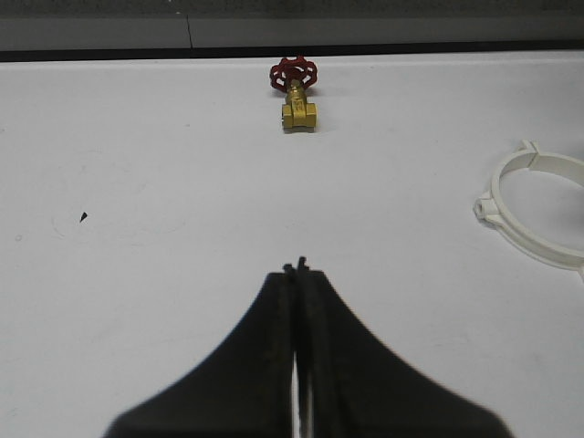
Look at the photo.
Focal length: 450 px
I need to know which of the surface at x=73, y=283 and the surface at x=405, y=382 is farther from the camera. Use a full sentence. As for the surface at x=73, y=283 and the surface at x=405, y=382, the farther away is the surface at x=73, y=283.
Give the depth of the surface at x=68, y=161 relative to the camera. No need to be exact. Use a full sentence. In this image, the depth of the surface at x=68, y=161 is roughly 432 millimeters.
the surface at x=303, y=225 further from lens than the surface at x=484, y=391 yes
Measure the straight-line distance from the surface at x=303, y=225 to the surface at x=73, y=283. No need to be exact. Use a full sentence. The distance separating the surface at x=303, y=225 and the surface at x=73, y=283 is roughly 189 millimeters.
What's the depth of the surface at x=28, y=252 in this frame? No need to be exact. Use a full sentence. In this image, the depth of the surface at x=28, y=252 is roughly 367 millimeters.
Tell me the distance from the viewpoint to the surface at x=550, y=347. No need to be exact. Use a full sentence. The surface at x=550, y=347 is at a depth of 330 millimeters.
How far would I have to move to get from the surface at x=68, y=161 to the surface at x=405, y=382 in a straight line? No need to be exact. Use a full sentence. The Euclidean distance from the surface at x=68, y=161 to the surface at x=405, y=382 measures 434 millimeters.
